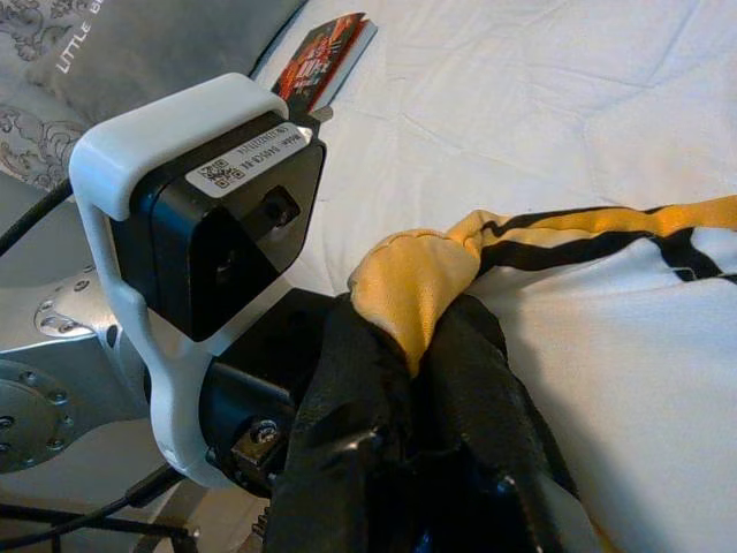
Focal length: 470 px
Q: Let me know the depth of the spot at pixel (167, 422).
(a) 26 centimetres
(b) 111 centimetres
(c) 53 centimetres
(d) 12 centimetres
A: (d)
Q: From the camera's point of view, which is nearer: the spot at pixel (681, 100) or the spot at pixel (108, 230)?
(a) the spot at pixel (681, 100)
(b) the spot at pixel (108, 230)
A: (b)
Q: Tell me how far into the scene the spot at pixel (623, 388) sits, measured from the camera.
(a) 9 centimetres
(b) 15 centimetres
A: (a)
